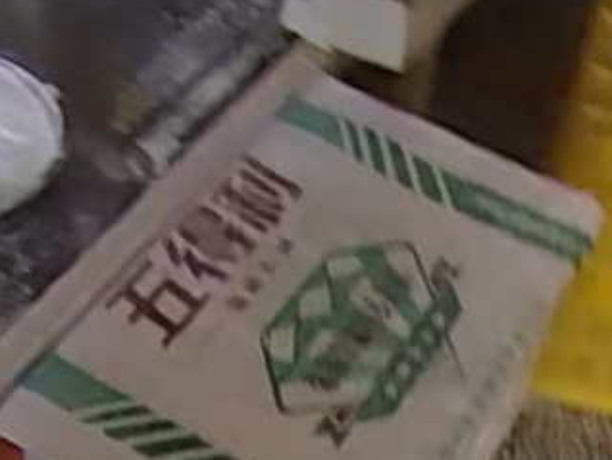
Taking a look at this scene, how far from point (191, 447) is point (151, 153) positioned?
360 millimetres

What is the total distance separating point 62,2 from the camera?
1.318 metres

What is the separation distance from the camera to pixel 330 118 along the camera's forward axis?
1278 millimetres

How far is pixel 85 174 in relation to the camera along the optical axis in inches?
48.30

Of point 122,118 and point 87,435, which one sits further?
point 122,118

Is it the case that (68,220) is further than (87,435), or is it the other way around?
(68,220)

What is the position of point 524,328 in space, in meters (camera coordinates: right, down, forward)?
(0.208, 0.093, 1.168)

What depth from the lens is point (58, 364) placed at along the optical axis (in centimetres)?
101.9

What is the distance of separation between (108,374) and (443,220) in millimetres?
345

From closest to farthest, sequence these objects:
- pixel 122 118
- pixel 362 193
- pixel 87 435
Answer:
1. pixel 87 435
2. pixel 362 193
3. pixel 122 118

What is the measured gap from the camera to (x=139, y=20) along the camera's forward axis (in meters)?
1.339

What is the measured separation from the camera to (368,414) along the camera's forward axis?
1.036 meters

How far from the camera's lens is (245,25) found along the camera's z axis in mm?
1354

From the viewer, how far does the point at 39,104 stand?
1.188 m

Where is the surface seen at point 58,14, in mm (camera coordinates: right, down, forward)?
(-250, -218, 1316)

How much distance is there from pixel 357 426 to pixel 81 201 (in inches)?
14.33

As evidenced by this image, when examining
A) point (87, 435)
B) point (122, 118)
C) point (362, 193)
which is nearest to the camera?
point (87, 435)

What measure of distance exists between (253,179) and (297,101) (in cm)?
21.2

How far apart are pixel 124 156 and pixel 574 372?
819 millimetres

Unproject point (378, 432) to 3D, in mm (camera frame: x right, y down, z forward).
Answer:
(60, 170, 1031)

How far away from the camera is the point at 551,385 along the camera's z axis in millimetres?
1778

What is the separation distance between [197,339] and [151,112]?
28.4cm
